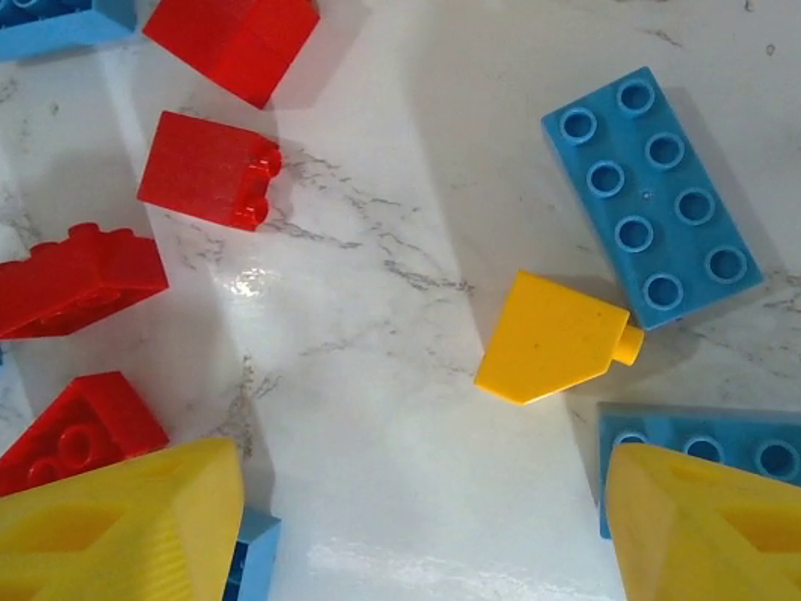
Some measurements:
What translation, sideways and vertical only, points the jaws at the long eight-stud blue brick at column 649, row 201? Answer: 5.7 cm to the right, then 1.8 cm up
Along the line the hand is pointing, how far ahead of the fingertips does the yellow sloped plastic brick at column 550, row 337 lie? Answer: 5.3 cm
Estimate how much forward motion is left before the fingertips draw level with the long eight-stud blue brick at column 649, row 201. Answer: 7.3 cm
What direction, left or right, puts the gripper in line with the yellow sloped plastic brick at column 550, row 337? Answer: right
